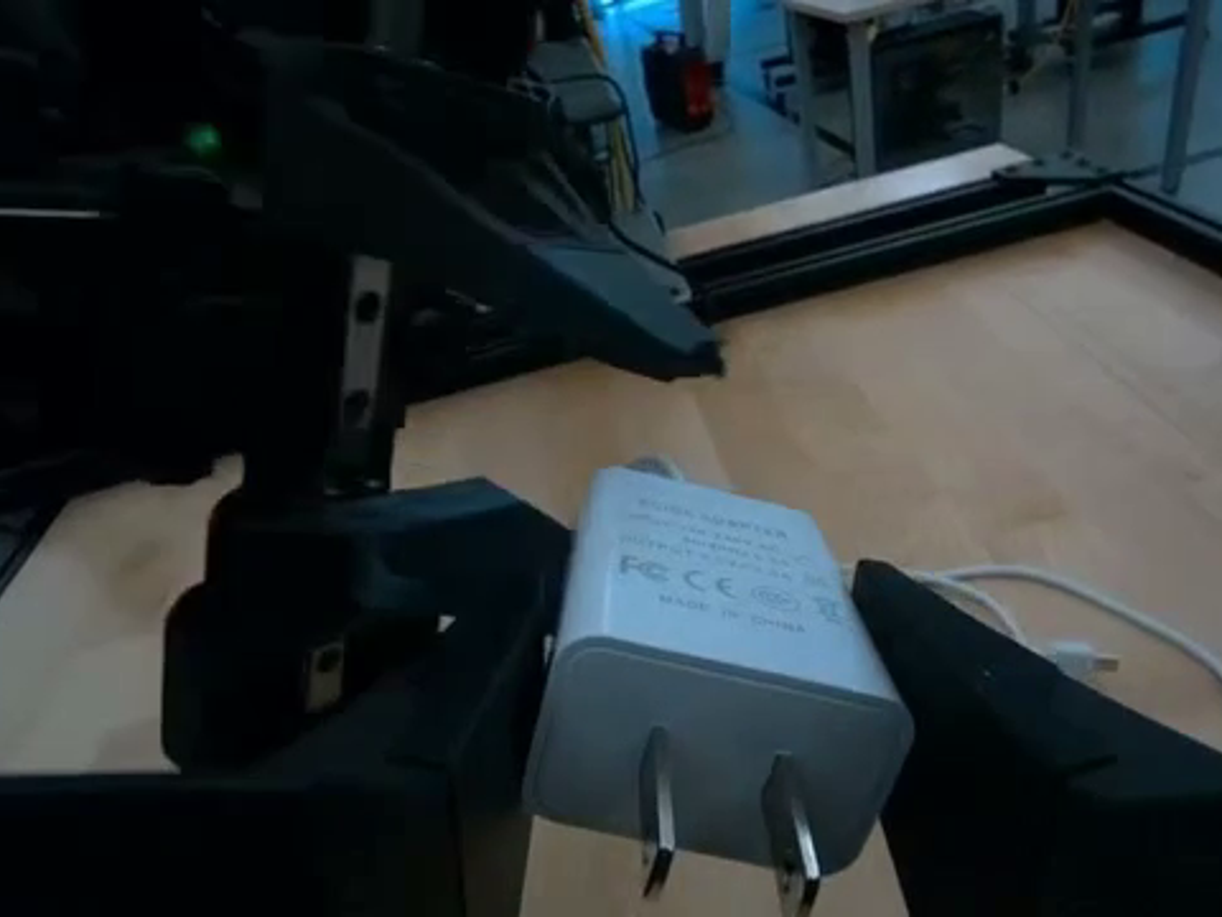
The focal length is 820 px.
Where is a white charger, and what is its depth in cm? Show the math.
Pixel: (716, 635)
Opposite edges: (551, 661), (912, 737)
Size in the image = sqrt((912 - 551)^2 + (737 - 661)^2) = 369 px
Real size ≈ 3.6 cm
Distance = focal length * real size / size in the image = 820 * 3.6 / 369 = 8.0 cm
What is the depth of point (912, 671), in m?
0.081
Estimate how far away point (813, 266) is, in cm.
55.6
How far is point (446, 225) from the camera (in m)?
0.129
